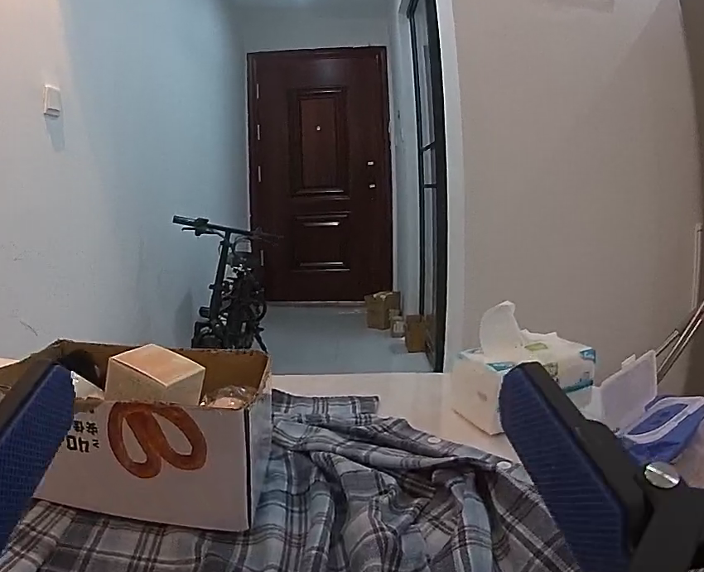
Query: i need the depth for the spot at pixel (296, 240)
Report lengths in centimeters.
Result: 427.8
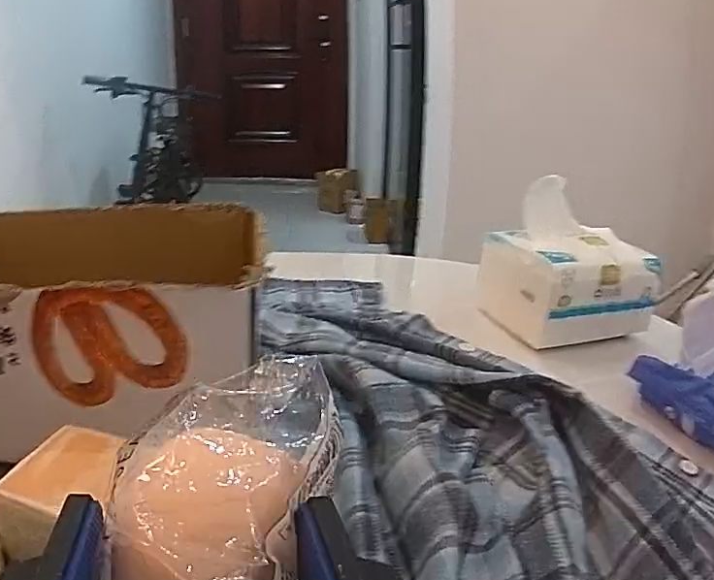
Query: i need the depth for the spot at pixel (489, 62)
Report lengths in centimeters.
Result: 143.4
